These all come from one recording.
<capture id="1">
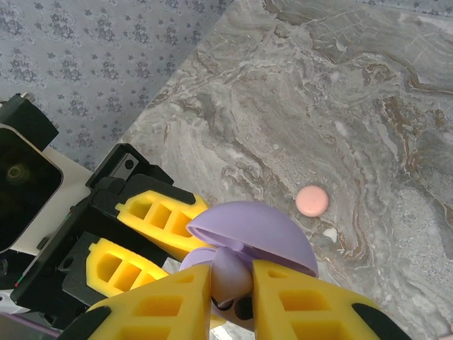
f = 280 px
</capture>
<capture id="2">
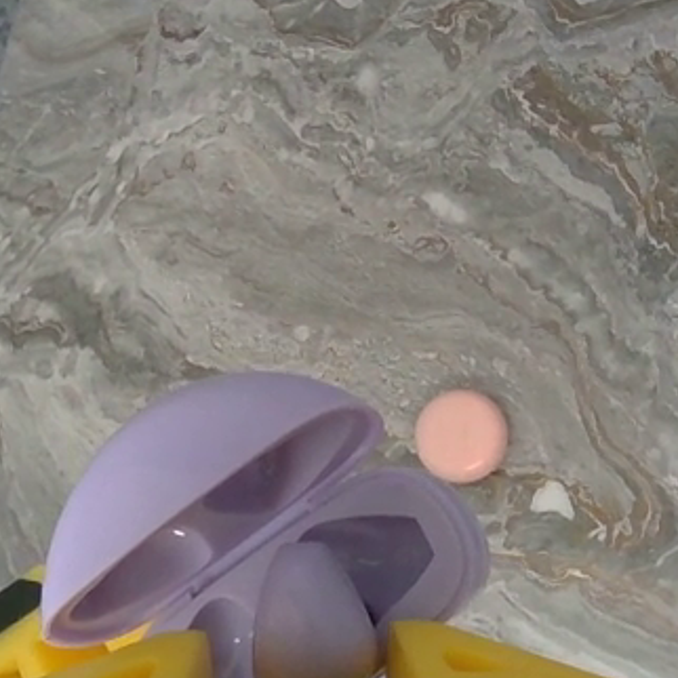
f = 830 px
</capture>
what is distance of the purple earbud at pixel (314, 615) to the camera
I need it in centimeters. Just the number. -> 9.2
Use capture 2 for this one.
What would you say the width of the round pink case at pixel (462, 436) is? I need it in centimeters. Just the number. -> 4.8
